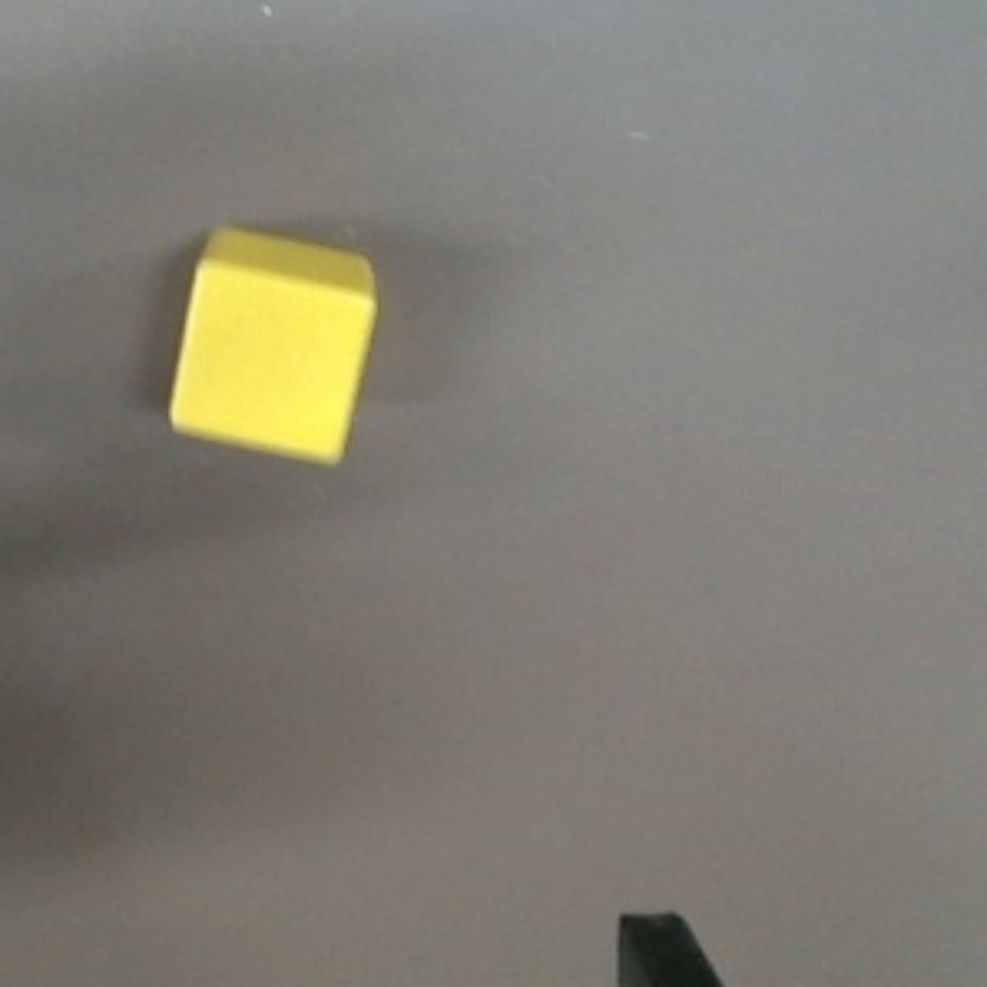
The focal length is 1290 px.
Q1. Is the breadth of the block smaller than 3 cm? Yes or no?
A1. No.

